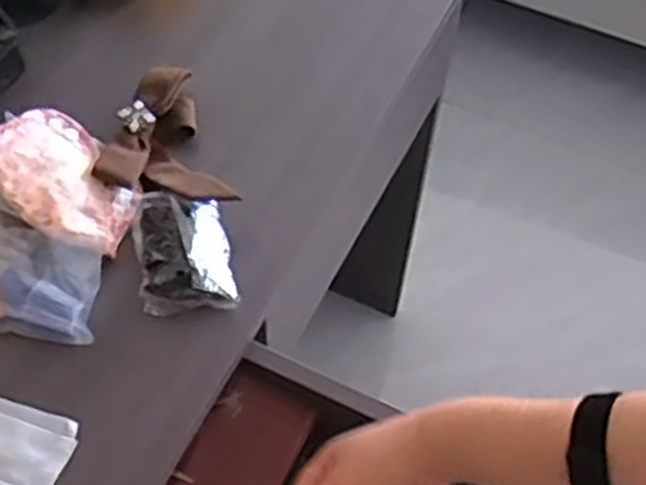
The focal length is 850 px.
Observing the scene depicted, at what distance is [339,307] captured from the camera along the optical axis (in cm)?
159.8

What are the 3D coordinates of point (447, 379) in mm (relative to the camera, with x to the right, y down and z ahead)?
(238, 264, 1631)

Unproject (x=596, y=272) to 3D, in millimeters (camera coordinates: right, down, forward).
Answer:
(591, 69, 1880)

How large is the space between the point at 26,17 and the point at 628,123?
50.99 inches

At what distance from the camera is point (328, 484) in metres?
0.56

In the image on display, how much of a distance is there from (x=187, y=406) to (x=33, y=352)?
135mm

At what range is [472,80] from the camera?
1.84 metres

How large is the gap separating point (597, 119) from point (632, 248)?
329 mm

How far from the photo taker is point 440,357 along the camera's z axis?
1629mm

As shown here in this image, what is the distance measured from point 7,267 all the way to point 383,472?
1.177ft

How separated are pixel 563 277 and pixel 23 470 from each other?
137.1cm

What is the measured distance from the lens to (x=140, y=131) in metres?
0.79

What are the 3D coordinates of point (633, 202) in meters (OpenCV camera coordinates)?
(0.672, -0.083, 1.898)

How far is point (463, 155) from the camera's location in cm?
206.4

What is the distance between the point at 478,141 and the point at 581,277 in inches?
15.16

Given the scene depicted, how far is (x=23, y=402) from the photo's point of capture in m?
0.67

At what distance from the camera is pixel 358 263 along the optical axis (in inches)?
59.21

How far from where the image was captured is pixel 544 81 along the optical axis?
1852 mm
